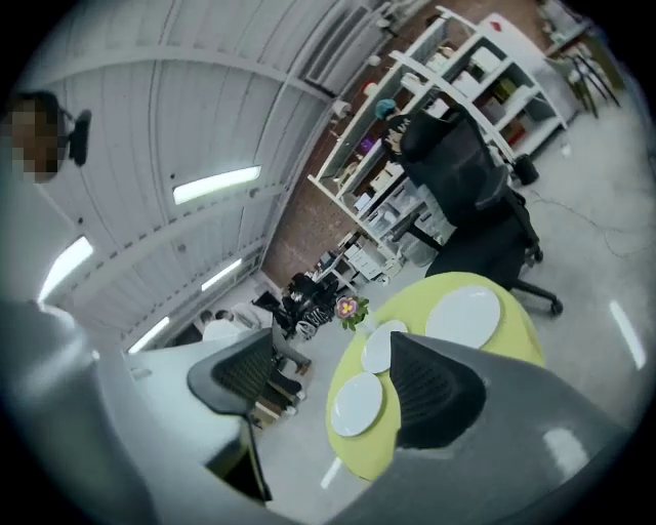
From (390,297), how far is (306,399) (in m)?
1.554

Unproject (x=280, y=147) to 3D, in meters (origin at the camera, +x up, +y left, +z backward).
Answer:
(1.924, 0.847, -2.322)

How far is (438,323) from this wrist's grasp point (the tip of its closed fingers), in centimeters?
28.9

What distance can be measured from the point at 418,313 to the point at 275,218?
13.015ft

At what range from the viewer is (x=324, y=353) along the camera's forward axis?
2035mm

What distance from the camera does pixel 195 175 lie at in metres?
1.470

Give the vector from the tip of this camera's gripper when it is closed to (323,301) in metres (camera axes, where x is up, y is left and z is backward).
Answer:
(-0.779, 0.094, -2.713)

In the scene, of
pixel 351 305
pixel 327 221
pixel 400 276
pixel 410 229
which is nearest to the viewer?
pixel 351 305

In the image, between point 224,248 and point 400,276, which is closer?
point 400,276

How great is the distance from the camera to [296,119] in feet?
6.624

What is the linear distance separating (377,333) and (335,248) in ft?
9.898

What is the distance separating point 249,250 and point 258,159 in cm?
265.8

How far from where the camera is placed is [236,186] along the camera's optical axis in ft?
7.419

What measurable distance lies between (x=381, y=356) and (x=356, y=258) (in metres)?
2.378

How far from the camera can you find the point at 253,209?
10.335ft

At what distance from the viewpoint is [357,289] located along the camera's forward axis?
3.079 m

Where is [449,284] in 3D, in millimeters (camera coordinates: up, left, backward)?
(-66, -291, -318)

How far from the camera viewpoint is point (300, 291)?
2899 millimetres

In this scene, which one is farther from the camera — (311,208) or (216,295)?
(216,295)

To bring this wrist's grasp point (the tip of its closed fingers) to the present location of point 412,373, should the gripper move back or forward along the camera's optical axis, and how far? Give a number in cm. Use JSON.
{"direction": "back", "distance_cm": 5.3}

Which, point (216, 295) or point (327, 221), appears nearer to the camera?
point (327, 221)

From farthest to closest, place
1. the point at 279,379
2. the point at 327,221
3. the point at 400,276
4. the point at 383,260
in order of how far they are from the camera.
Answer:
1. the point at 327,221
2. the point at 383,260
3. the point at 400,276
4. the point at 279,379

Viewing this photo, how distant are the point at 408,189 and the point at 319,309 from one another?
2588mm

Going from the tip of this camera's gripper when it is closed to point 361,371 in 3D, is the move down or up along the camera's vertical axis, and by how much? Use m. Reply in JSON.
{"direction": "down", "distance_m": 0.241}

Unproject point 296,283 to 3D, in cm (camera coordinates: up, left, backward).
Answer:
(-51.3, 62.5, -297.0)

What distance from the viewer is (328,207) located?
298.8 cm

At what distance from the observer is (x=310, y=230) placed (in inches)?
137.68
